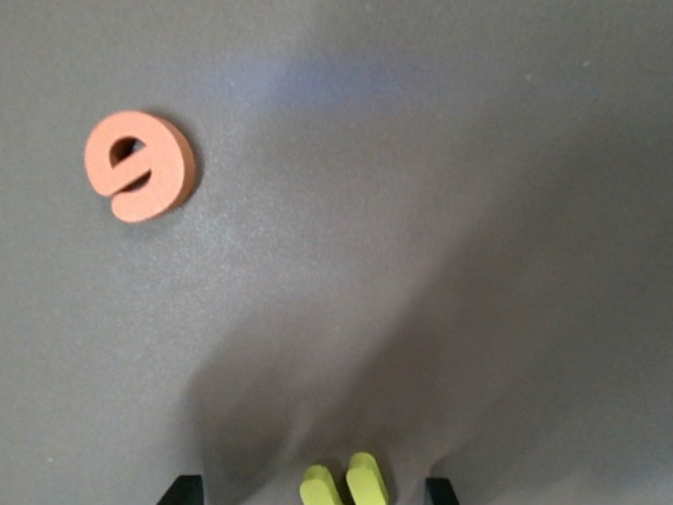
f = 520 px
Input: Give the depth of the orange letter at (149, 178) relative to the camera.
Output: 13.3 cm
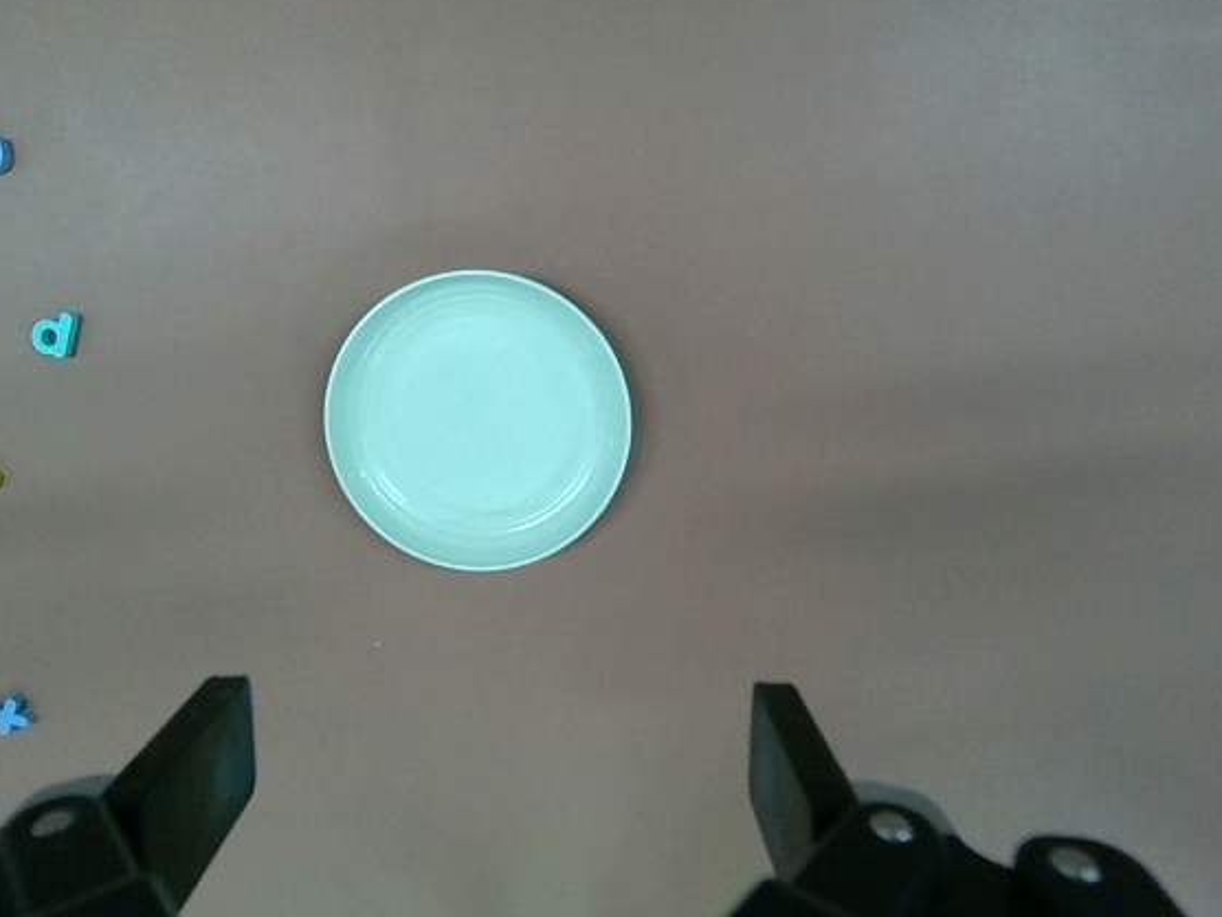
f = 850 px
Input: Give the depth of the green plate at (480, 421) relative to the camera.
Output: 56.9 cm
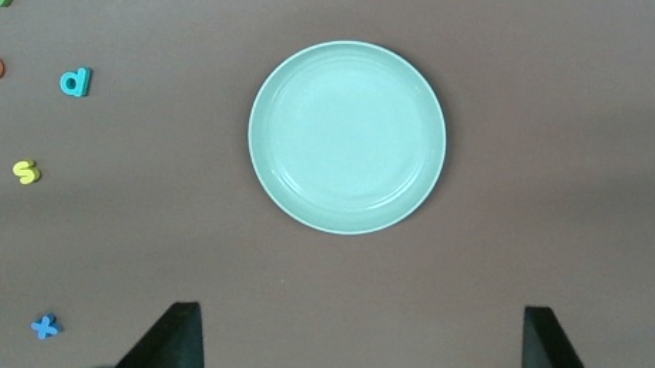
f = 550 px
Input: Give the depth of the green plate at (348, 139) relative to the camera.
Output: 56.9 cm
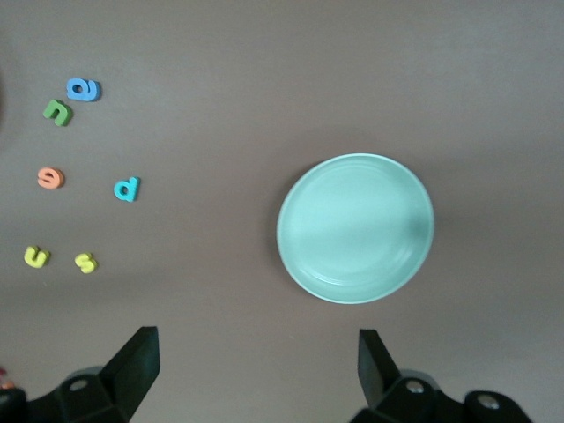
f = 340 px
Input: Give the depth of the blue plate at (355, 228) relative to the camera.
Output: 44.8 cm
